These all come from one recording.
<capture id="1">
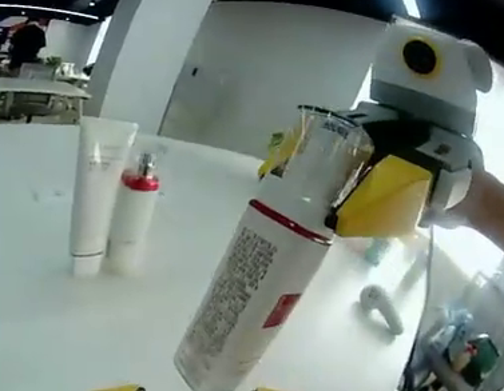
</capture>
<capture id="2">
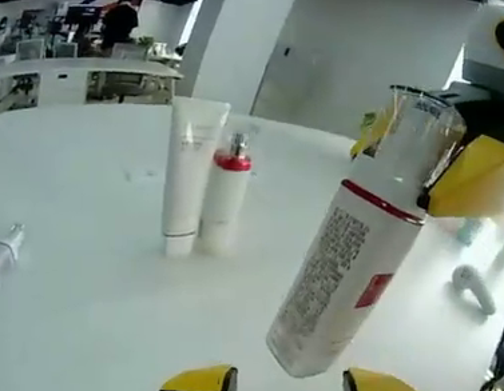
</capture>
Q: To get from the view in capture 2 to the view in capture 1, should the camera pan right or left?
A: right
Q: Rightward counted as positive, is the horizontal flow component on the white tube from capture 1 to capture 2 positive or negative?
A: positive
